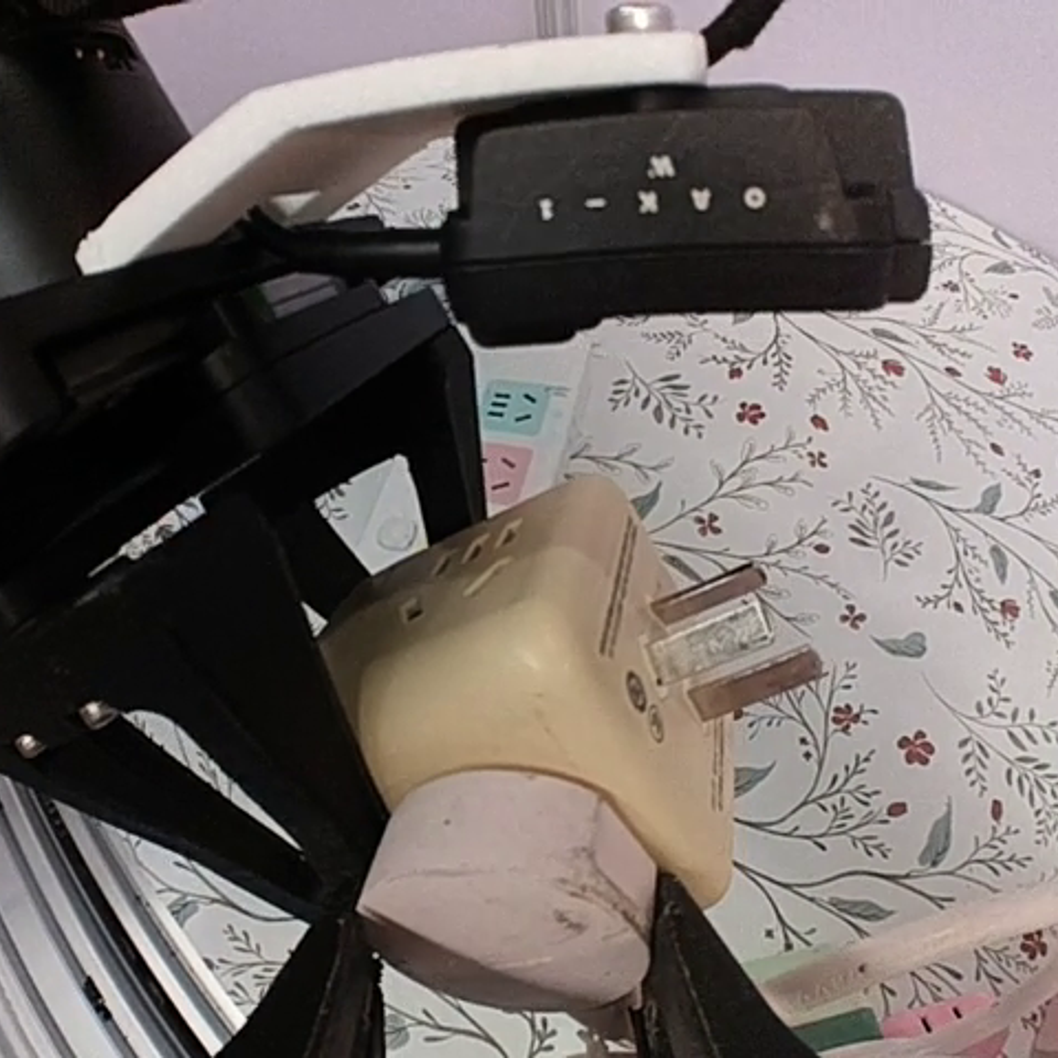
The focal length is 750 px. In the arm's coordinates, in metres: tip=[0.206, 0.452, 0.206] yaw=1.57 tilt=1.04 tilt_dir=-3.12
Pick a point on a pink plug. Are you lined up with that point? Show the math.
Pink plug: pixel (915, 1023)
Going straight down, the gripper lands at: (507, 913)
Error right in the image ≈ 0.149 m
Error up in the image ≈ -0.048 m
Image right, in the arm's axes = (cos(yaw), sin(yaw)) = (cos(1.57), sin(1.57)) = (0.001, 1.000)
Image up, in the arm's axes = (-sin(yaw), cos(yaw)) = (-1.000, 0.001)
Move = error right * image right + error up * image up = 0.149 * (0.001, 1.000) + (-0.048) * (-1.000, 0.001) = (0.048, 0.149) m
Target = tip + move = (0.206, 0.452) + (0.048, 0.149) = (0.254, 0.601) m
Length of the move = sqrt(0.048^2 + 0.149^2) = 0.157 m
Lined up (within 0.02 m)? 0.157 >= 0.02, so no
